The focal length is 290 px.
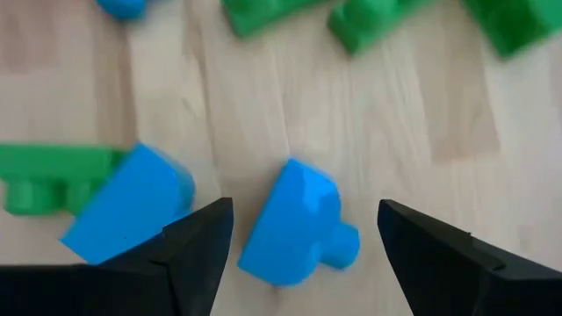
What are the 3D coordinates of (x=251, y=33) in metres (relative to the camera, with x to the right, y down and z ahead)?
(-0.021, -0.084, 0.188)

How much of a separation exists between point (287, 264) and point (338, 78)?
0.407ft

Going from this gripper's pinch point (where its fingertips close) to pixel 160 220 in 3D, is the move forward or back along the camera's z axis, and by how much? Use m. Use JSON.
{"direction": "forward", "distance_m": 0.035}

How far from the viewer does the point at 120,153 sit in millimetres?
160

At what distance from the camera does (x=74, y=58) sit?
0.185 meters

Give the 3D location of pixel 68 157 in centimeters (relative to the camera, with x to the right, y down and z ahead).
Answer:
(-11.2, -0.1, 14.6)

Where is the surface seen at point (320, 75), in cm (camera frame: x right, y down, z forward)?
(2.5, -5.6, 19.2)

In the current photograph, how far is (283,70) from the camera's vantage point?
191mm

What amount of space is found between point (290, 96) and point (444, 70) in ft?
0.362

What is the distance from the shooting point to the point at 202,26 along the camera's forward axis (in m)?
0.191

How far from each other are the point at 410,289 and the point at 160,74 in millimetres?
185

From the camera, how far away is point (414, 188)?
0.188 metres

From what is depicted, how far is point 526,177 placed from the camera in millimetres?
191

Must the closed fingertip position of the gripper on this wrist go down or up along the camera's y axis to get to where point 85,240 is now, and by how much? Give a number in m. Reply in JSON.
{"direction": "down", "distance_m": 0.022}

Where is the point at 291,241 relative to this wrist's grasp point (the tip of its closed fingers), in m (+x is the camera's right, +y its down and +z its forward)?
(-0.007, 0.024, 0.037)

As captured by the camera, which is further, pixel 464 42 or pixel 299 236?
pixel 464 42

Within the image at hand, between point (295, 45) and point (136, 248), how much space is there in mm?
167

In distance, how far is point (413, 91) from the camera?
0.194 m

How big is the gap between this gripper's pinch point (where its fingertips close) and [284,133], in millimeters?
86

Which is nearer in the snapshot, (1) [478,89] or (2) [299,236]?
(2) [299,236]

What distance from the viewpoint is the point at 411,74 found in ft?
0.640

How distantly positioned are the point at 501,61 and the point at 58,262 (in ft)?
1.066

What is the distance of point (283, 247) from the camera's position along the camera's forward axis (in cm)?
14.6

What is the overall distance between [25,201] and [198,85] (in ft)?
0.374

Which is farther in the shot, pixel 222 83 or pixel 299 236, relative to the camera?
pixel 222 83
